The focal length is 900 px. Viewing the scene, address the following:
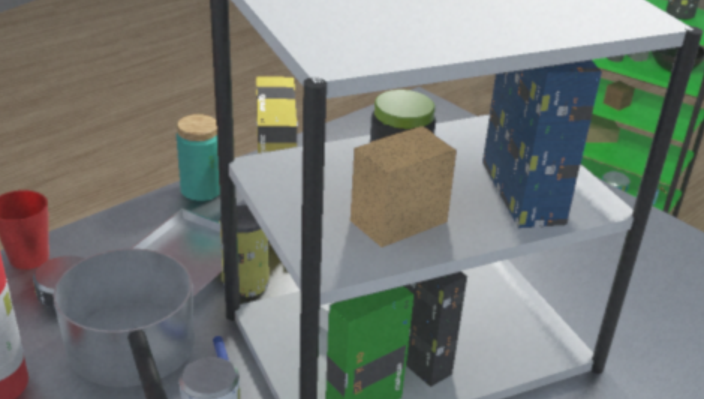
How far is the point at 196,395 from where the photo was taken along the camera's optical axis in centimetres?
98.8

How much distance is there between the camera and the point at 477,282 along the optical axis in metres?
1.340

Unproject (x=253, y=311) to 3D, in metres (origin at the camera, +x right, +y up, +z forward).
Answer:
(-0.136, -0.156, 1.265)

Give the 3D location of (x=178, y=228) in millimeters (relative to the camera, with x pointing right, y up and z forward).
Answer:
(-271, -47, 1444)

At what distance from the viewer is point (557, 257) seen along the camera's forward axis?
4.697 ft

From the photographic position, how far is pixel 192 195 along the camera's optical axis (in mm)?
1505

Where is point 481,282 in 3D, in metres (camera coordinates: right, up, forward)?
(0.194, -0.124, 1.341)

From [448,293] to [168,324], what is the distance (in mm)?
352

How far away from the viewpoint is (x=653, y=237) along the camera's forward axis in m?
1.490

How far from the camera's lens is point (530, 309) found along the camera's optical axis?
4.241ft

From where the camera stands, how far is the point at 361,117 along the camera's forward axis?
1.786 meters

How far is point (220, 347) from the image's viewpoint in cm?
120.7

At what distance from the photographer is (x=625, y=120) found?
8.671 ft
